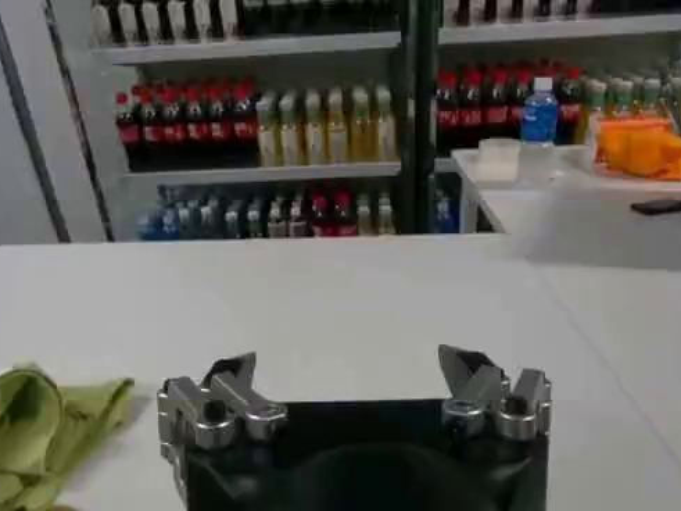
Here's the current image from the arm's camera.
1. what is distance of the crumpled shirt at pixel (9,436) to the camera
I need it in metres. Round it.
0.34 metres.
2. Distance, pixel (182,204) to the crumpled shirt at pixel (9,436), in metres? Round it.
1.35 metres.
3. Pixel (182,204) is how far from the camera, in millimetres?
1617 millimetres.
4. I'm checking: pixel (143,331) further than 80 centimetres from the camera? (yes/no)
No.
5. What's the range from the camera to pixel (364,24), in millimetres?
1326 millimetres.
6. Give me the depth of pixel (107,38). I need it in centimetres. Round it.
132 centimetres.
